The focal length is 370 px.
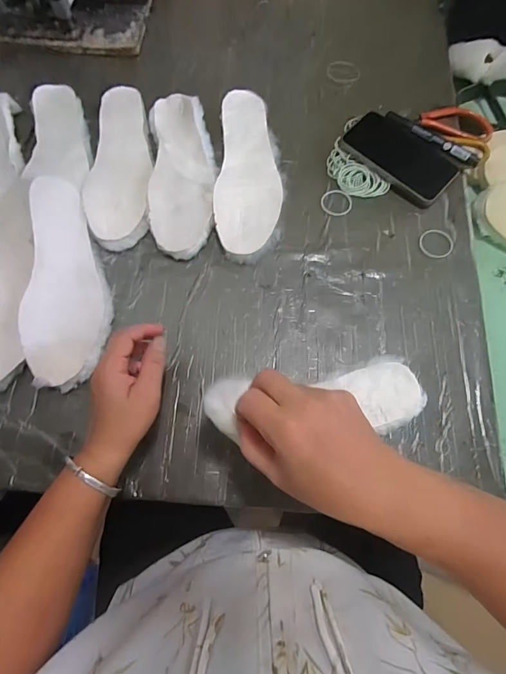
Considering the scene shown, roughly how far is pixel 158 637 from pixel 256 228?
426 millimetres

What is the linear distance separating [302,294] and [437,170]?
25.2 centimetres

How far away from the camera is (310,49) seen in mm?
614

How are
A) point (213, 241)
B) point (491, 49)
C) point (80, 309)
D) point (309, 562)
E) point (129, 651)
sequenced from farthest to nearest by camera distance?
point (491, 49) > point (213, 241) > point (80, 309) > point (309, 562) > point (129, 651)

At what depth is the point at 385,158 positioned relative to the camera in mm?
508

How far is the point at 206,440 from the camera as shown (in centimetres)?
42.1

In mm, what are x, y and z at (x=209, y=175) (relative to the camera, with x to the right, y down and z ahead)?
(-61, -226, 518)

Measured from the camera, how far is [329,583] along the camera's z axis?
0.28 m

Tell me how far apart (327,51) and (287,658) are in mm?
775

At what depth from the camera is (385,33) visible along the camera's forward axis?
603 millimetres

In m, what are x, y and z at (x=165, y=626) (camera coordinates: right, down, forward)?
(-0.060, 0.197, 0.252)

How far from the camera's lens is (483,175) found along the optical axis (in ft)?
1.78

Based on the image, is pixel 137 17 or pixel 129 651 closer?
pixel 129 651

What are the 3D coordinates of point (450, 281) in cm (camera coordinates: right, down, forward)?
(25.2, -7.1, 47.3)

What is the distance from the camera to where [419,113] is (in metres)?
0.55

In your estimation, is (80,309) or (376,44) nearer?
(80,309)

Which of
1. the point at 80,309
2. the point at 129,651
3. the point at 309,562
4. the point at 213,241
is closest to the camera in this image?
the point at 129,651

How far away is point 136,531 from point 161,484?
0.15 meters

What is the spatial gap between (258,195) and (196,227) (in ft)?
0.31

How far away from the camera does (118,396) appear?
334mm

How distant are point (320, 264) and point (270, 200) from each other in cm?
11.2

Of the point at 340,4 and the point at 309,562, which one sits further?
the point at 340,4

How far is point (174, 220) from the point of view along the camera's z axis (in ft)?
1.62
